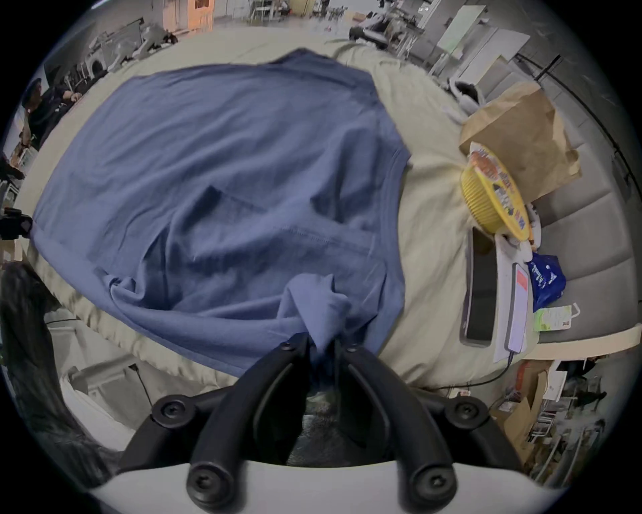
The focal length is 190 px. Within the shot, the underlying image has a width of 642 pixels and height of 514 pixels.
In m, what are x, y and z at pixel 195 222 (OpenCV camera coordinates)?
(-0.112, -0.031, 0.143)

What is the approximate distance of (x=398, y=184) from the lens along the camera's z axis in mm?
194

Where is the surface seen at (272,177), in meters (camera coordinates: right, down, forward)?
(-0.046, -0.076, 0.166)

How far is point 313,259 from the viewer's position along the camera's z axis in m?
0.153

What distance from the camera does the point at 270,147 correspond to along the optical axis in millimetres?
175

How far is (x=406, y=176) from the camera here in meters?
0.212

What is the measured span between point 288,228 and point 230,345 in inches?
3.81

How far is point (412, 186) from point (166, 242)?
27.4cm

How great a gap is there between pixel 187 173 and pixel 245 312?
151mm

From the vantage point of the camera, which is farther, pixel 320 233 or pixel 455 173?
pixel 455 173

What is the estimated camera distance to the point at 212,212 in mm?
151

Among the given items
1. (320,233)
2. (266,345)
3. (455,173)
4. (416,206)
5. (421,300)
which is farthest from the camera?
(455,173)

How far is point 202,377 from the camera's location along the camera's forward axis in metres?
0.116

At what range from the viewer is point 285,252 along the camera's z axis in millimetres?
148

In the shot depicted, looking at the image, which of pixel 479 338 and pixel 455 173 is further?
pixel 455 173

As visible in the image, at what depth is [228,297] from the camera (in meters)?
0.135

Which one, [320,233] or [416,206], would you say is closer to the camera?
[320,233]

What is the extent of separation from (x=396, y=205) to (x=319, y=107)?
174mm

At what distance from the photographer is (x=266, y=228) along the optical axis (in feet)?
0.470

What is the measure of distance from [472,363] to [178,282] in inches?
13.32

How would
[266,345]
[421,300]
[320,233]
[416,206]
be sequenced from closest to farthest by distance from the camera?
[266,345], [320,233], [421,300], [416,206]

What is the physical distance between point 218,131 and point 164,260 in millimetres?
158

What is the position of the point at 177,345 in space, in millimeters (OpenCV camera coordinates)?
(-116, 71, 115)
